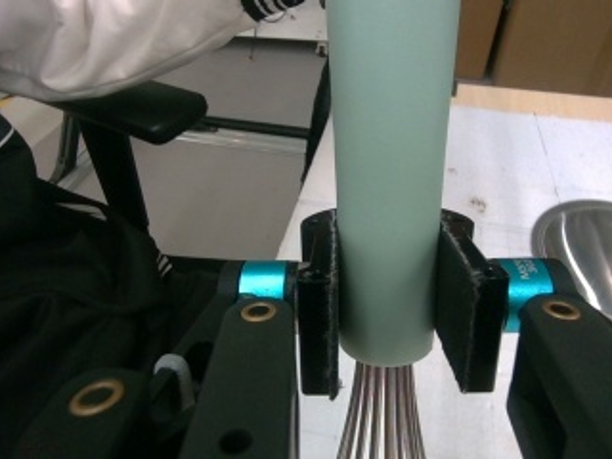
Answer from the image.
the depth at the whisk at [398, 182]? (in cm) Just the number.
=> 8.0
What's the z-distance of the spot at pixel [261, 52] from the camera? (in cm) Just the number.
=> 238.2
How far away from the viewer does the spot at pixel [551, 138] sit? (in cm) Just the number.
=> 46.7
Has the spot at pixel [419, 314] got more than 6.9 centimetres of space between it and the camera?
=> yes
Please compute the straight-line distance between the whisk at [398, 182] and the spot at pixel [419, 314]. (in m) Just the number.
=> 0.031
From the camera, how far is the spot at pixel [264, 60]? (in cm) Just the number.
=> 231.5
